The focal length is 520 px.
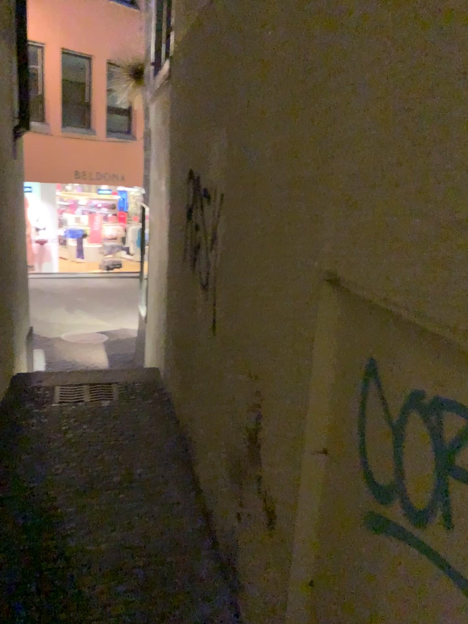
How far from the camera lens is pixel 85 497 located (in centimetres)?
288

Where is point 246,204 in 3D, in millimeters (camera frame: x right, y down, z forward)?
(49, -378, 1957)

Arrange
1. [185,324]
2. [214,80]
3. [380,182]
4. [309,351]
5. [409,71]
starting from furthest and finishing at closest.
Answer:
[185,324] → [214,80] → [309,351] → [380,182] → [409,71]

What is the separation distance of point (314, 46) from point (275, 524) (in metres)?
1.40

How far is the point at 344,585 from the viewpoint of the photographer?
1381 mm

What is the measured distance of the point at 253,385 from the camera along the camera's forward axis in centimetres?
194

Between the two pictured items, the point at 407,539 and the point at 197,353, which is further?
the point at 197,353

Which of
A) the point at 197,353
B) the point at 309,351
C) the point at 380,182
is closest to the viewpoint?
the point at 380,182

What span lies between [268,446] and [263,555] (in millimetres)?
391

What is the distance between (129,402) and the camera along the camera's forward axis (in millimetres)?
4188

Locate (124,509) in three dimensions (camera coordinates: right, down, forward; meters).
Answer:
(-0.58, 1.10, 2.79)

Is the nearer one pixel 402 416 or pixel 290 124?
pixel 402 416

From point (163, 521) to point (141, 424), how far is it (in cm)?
119

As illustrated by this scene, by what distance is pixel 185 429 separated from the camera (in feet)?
11.7

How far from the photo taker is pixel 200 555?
8.00ft

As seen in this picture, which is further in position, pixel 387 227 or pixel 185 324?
pixel 185 324

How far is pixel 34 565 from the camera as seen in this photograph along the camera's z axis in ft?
7.75

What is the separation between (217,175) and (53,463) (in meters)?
2.05

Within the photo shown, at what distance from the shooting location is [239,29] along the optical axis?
6.54 feet

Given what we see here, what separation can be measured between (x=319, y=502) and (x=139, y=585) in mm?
1171

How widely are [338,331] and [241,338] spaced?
29.6 inches

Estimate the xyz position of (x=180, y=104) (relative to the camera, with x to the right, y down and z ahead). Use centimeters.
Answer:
(-35, -132, 343)

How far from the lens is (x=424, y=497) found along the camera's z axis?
1.04m
